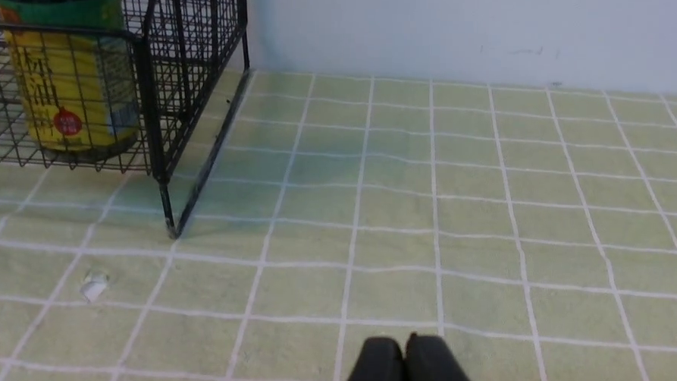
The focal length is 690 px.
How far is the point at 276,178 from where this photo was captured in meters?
0.458

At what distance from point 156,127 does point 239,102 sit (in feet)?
0.630

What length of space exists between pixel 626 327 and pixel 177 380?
0.747 ft

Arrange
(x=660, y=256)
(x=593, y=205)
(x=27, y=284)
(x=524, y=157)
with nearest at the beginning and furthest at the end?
(x=27, y=284)
(x=660, y=256)
(x=593, y=205)
(x=524, y=157)

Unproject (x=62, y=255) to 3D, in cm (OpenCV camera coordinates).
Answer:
(-15.0, 3.6, 38.8)

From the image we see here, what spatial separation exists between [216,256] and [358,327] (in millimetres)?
96

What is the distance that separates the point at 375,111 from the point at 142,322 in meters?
0.265

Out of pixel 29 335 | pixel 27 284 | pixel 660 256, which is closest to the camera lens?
pixel 29 335

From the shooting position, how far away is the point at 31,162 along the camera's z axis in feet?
1.516

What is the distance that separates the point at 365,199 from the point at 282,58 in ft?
0.685

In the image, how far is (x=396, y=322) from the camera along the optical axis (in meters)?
0.350

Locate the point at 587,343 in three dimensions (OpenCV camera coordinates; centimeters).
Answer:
(12.7, 7.8, 34.2)

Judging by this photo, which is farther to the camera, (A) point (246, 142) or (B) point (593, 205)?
(A) point (246, 142)

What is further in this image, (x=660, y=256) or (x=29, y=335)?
(x=660, y=256)

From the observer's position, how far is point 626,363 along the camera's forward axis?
1.085 ft

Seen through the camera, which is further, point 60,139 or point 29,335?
point 60,139

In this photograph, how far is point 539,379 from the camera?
321 mm

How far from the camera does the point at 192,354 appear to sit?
331 mm

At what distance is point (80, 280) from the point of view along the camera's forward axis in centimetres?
37.1

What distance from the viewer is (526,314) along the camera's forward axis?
35.8 cm

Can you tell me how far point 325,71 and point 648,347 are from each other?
360 millimetres

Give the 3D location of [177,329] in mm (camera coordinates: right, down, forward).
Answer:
(-79, 68, 344)

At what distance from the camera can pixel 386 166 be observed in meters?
0.476
